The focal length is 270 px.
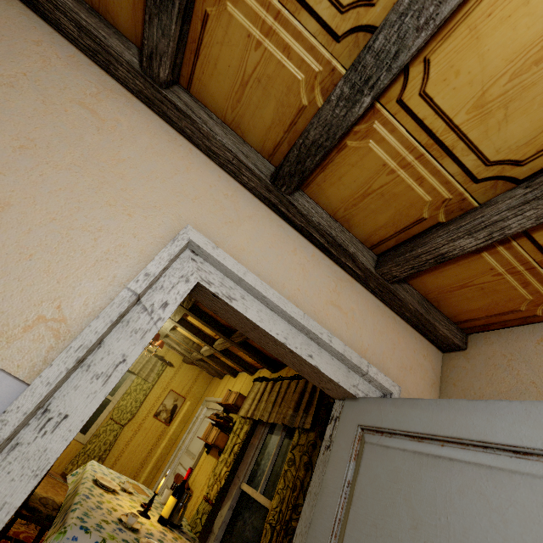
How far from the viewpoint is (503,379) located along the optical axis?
156 centimetres

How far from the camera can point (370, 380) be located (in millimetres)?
1550

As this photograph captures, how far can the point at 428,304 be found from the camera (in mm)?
1841

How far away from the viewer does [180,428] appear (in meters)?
6.12

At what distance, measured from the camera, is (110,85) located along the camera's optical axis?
1.48m

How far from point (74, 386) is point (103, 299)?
327mm

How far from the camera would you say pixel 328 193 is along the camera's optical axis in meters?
1.58

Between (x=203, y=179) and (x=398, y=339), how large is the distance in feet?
5.27

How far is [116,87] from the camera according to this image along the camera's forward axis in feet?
4.91

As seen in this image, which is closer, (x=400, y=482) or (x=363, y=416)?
(x=400, y=482)

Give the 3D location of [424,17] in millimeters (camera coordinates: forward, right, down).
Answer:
(847, 478, -792)

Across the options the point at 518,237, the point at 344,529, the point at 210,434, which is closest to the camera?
the point at 344,529

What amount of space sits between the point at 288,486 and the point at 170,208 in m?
2.29

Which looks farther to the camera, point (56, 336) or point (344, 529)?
point (344, 529)

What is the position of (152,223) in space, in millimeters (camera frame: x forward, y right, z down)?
(1310, -575, -231)

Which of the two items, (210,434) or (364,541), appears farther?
(210,434)

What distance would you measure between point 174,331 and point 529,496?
5.13 metres

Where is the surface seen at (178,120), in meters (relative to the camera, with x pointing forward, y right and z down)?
(1.52, -0.52, -0.85)

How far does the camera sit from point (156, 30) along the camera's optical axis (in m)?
1.23

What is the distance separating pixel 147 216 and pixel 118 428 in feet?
19.7

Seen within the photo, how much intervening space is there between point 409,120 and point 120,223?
4.42 ft

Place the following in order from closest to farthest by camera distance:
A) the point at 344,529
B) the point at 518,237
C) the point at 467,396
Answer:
the point at 344,529, the point at 518,237, the point at 467,396

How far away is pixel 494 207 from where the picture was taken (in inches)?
46.8
